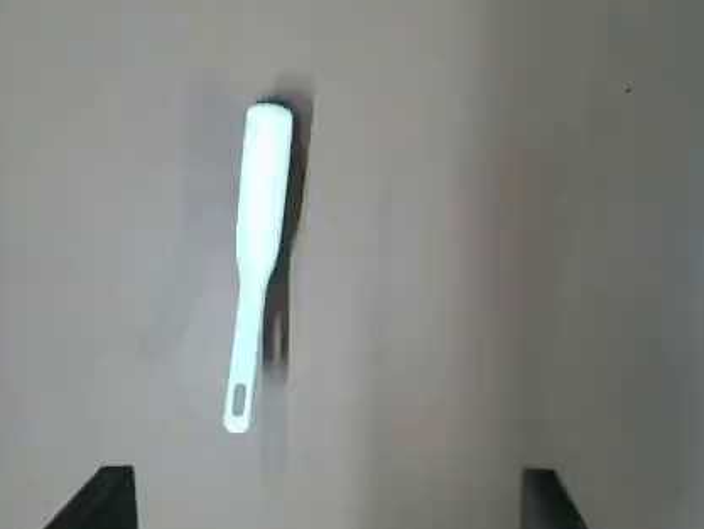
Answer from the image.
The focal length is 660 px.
the brush at pixel (255, 249) depth value: 56.9 centimeters
viewer distance to point (140, 469): 65.9 centimeters
point (205, 496) distance from viewpoint: 66.0 centimeters
front-most of point (593, 31), point (83, 494): point (83, 494)
